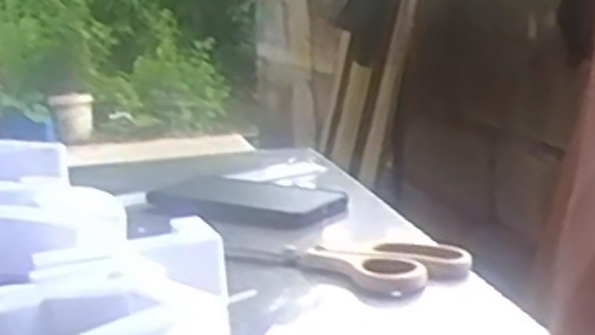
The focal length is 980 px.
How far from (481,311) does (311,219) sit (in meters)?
0.176

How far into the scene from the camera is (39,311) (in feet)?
1.533

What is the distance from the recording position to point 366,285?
23.10 inches

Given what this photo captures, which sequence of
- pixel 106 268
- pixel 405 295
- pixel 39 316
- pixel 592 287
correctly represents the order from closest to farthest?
1. pixel 592 287
2. pixel 39 316
3. pixel 106 268
4. pixel 405 295

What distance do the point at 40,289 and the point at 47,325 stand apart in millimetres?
45

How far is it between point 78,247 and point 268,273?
0.128 metres

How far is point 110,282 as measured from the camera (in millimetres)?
495

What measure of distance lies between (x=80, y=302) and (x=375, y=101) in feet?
5.971

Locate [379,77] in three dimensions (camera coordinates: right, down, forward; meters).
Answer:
(0.181, -0.201, 2.217)

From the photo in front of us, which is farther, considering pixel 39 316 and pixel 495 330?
pixel 495 330

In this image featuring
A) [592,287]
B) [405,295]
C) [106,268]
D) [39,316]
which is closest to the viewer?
[592,287]

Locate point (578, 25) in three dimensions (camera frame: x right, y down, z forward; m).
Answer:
(0.502, -0.254, 1.807)

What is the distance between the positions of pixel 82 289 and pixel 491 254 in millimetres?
1974

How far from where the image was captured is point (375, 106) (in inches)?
88.26

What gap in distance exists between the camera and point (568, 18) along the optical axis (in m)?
1.825

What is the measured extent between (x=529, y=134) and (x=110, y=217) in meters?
1.482

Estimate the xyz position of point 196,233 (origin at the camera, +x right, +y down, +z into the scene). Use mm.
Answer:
(-60, 39, 577)

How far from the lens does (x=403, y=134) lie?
2253 millimetres

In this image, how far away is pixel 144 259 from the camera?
52.5cm

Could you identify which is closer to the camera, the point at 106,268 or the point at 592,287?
the point at 592,287

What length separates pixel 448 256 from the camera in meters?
0.619

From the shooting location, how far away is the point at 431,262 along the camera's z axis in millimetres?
602
